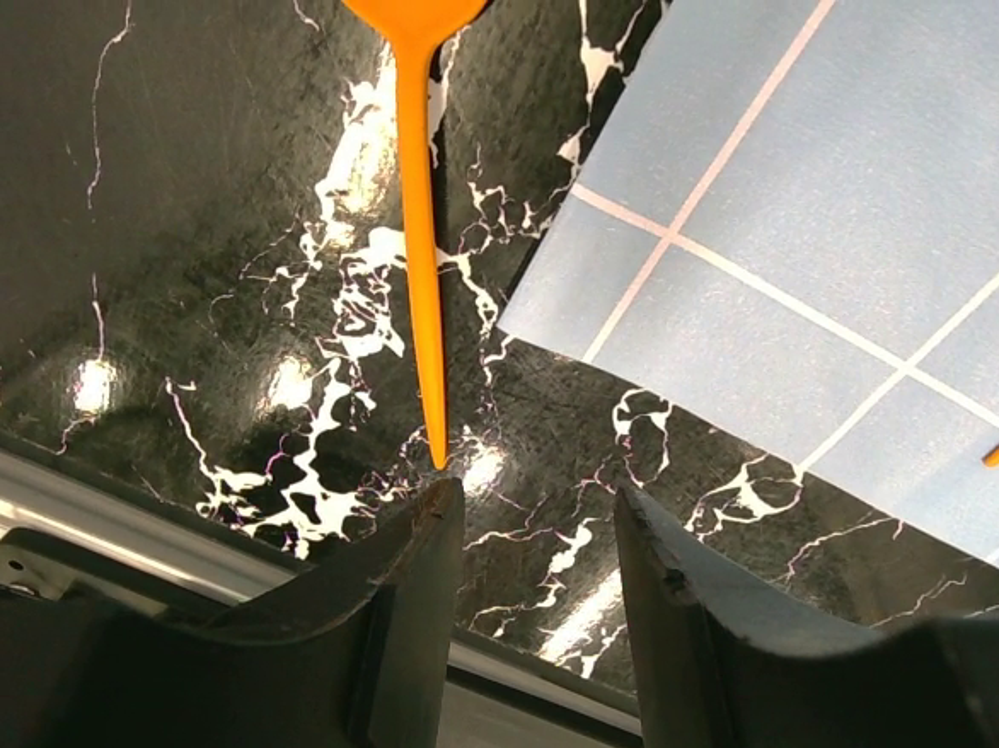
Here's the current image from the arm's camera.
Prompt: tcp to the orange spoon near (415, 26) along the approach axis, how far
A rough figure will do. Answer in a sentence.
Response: Projected onto the approach axis, the distance from the fingertips to the orange spoon near (415, 26) comes to 0.08 m.

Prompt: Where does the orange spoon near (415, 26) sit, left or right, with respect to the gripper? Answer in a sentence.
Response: With respect to the fingers, the orange spoon near (415, 26) is located on the left.

